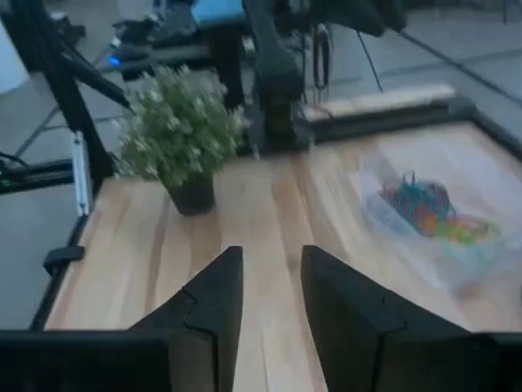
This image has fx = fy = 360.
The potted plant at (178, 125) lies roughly 359 mm from the fingertips.
